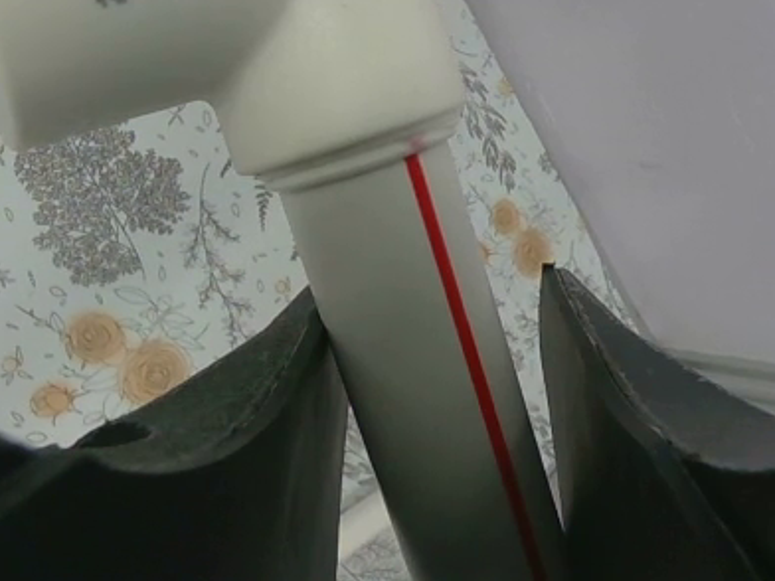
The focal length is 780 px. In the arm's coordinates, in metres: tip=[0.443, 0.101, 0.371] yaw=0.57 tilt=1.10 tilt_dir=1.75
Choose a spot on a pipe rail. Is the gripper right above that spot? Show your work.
Pipe rail: at (424, 313)
Where the gripper would land: (67, 274)
Offset right in the picture ≈ -0.030 m, after correcting for the viewing angle (in raw pixels, the point is right of the landing spot)
Offset up in the picture ≈ -0.002 m
Picture right, in the arm's axes = (cos(yaw), sin(yaw)) = (cos(0.57), sin(0.57)) = (0.842, 0.540)
Picture up, in the arm's axes = (-sin(yaw), cos(yaw)) = (-0.540, 0.842)
Move = offset right × picture right + offset up × picture up = -0.030 × (0.842, 0.540) + (-0.002) × (-0.540, 0.842) = (-0.024, -0.018) m
Target = tip + move = (0.443, 0.101) + (-0.024, -0.018) = (0.419, 0.083) m
Distance to move = √((-0.024)² + (-0.018)²) = 0.030 m
Lined up (within 0.02 m)? 0.030 ≥ 0.02, so no
